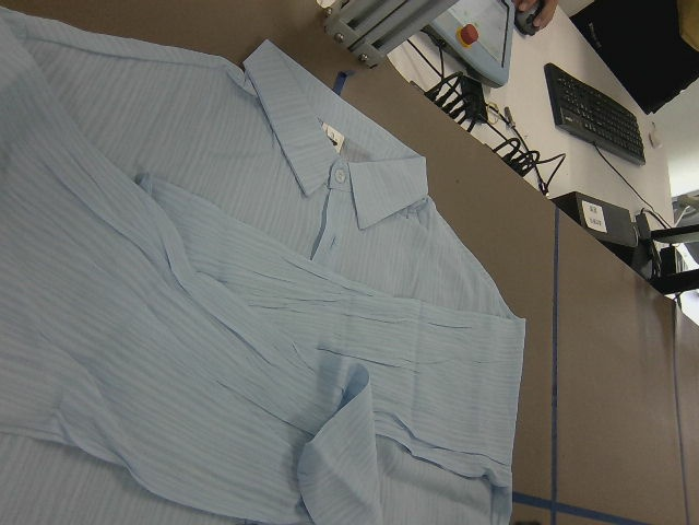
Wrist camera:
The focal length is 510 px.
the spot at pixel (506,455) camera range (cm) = 51.7
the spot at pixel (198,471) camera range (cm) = 32.6
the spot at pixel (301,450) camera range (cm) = 37.9
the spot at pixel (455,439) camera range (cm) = 48.7
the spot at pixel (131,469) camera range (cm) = 30.1
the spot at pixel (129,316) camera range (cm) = 31.9
